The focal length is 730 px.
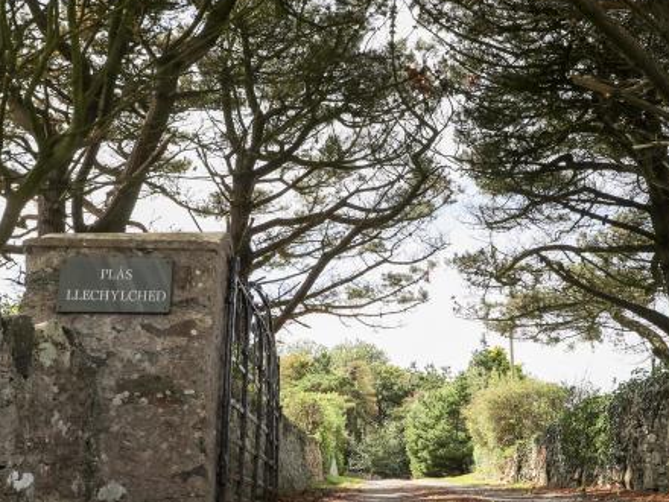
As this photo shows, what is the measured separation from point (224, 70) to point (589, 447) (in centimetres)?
874

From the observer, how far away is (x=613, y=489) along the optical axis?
10.7 meters

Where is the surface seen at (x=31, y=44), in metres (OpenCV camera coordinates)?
(-3.13, -2.14, 7.90)

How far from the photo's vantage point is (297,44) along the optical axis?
945 centimetres

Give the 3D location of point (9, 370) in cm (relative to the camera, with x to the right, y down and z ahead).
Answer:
(-182, 67, 429)

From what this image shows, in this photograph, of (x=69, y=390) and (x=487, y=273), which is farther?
(x=487, y=273)

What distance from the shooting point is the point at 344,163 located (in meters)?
10.7

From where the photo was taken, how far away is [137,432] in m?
5.07

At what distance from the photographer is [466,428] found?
29.8 m

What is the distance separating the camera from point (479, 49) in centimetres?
1020

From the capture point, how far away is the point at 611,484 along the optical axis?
433 inches

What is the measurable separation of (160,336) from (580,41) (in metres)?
6.94

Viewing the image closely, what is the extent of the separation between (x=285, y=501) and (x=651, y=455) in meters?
4.74

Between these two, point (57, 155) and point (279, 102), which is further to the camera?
point (279, 102)

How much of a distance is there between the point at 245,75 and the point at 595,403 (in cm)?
849

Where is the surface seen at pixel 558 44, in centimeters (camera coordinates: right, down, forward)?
(298, -273, 947)

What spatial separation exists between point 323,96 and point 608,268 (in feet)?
22.5

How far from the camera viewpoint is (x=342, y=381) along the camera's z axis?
131ft

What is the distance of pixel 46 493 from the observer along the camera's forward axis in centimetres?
463

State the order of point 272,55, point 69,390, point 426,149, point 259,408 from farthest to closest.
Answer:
point 426,149 → point 272,55 → point 259,408 → point 69,390

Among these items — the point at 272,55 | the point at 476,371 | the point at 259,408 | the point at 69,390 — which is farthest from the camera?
the point at 476,371

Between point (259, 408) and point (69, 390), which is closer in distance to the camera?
point (69, 390)

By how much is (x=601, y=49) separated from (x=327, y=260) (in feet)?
16.5
